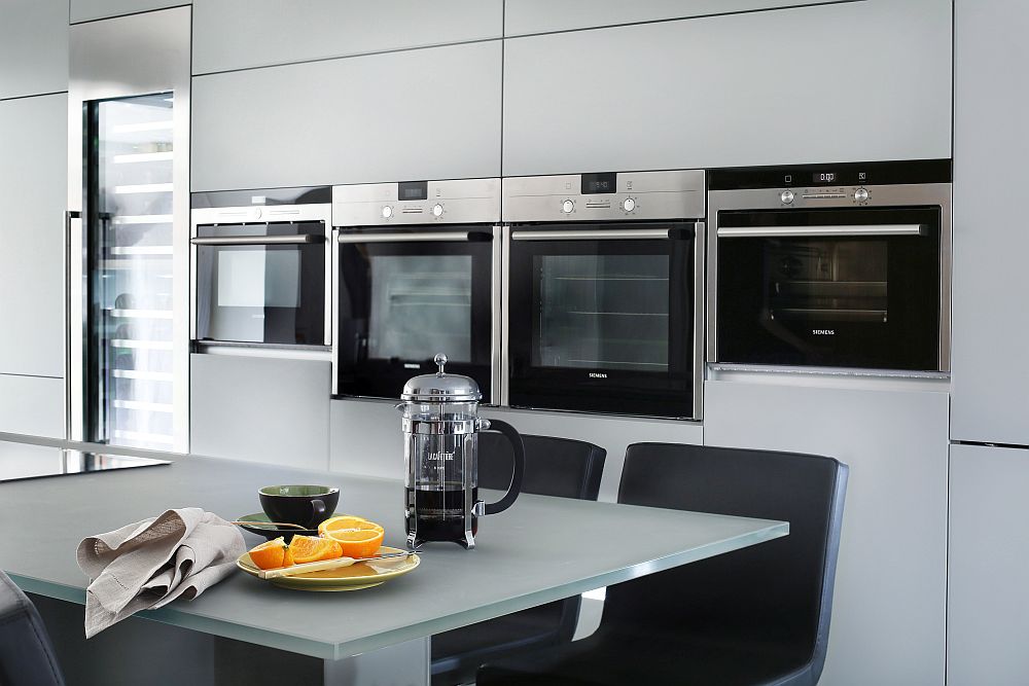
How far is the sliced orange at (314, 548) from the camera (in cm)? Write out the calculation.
Endpoints: (287, 553), (341, 549)
True span ≈ 6.5 cm
Span in pixels = √((341 − 287)² + (553 − 549)²) = 54 px
Focal length ≈ 1140 px
Distance = focal length × true span / span in pixels = 1140 × 6.5 / 54 = 137.2 cm
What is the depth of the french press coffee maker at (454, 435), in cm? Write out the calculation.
Endpoints: (441, 353), (453, 543)
True span ≈ 26.3 cm
Span in pixels = √((453 − 441)² + (543 − 353)²) = 190 px
Distance = focal length × true span / span in pixels = 1140 × 26.3 / 190 = 157.8 cm
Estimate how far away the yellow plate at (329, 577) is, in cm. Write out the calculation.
Endpoints: (241, 570), (420, 562)
True span ≈ 20.5 cm
Span in pixels = √((420 − 241)² + (570 − 562)²) = 179 px
Distance = focal length × true span / span in pixels = 1140 × 20.5 / 179 = 130.6 cm
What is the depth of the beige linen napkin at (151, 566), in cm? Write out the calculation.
Endpoints: (85, 595), (243, 535)
True span ≈ 19.2 cm
Span in pixels = √((243 − 85)² + (595 − 535)²) = 169 px
Distance = focal length × true span / span in pixels = 1140 × 19.2 / 169 = 129.5 cm
